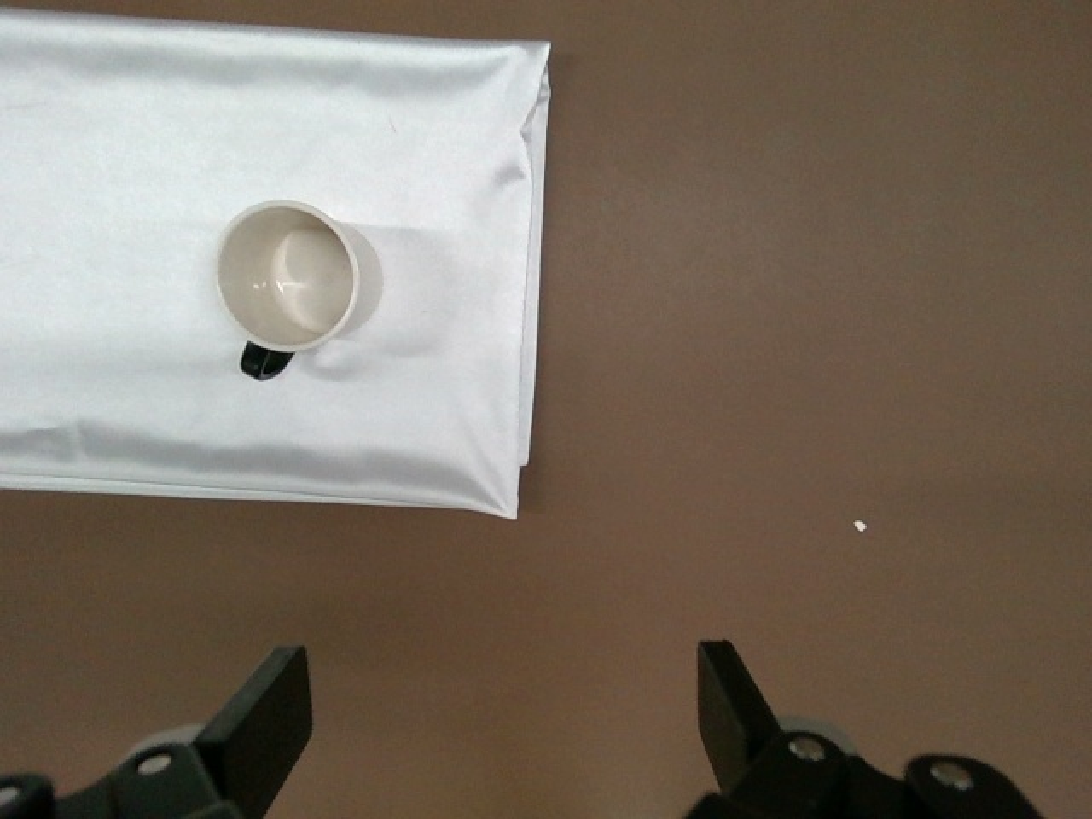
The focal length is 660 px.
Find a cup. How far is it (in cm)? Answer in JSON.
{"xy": [297, 273], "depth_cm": 49.7}
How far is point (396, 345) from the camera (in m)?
0.506
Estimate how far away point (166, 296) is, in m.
0.498
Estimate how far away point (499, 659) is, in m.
0.560
